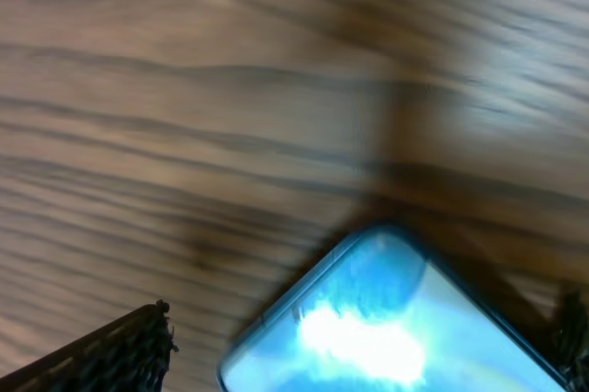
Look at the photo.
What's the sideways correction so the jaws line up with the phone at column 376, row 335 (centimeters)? right: 0.7
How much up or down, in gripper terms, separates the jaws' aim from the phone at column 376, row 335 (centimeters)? down: 0.6
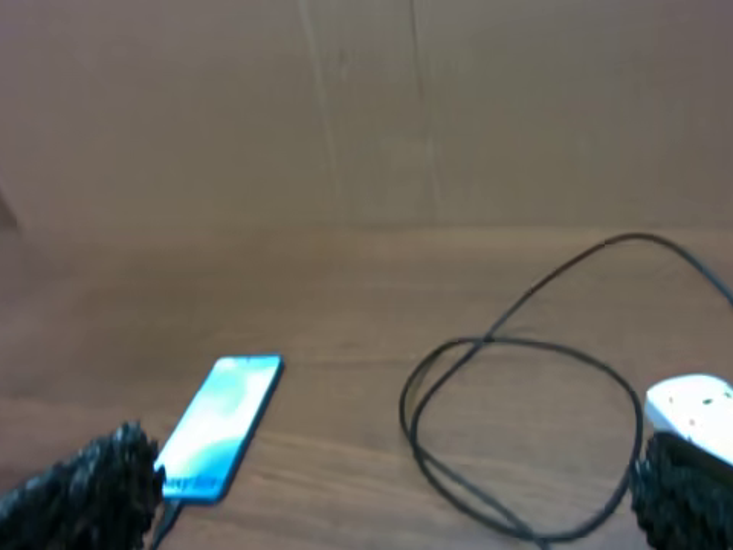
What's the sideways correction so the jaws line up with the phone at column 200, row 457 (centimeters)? left: 17.0
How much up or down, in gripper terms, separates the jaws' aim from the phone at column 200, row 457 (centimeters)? down: 23.6
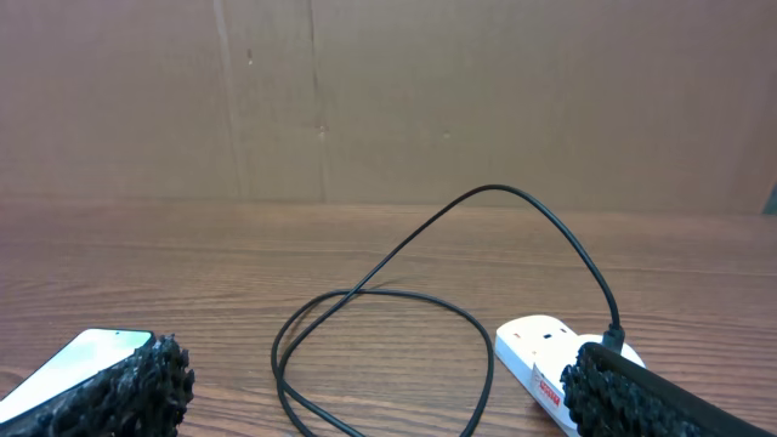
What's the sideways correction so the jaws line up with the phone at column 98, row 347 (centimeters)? left: 25.6
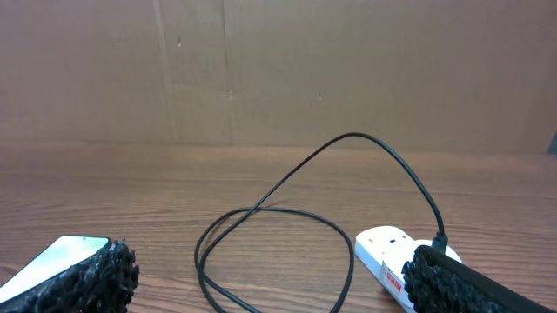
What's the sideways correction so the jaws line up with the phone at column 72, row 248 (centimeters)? left: 25.5
